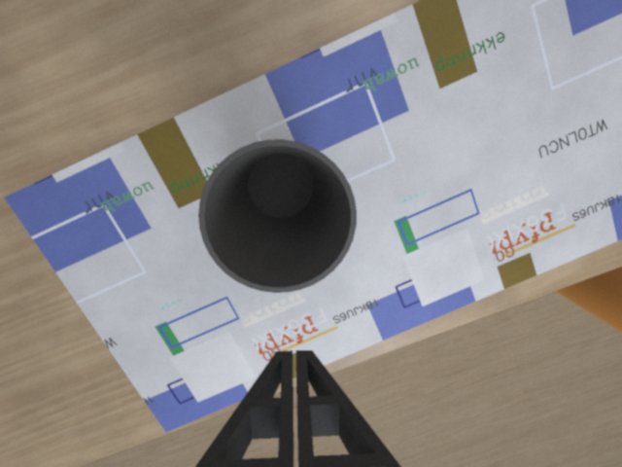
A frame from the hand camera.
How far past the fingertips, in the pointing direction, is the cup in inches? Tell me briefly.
About 8.0 inches.

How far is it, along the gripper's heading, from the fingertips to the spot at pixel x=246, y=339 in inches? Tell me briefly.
I'd say 8.0 inches.

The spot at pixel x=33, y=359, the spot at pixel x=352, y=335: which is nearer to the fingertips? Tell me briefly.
My pick is the spot at pixel x=352, y=335.

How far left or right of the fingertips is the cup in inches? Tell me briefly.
For the cup: 0.4 inches to the left.

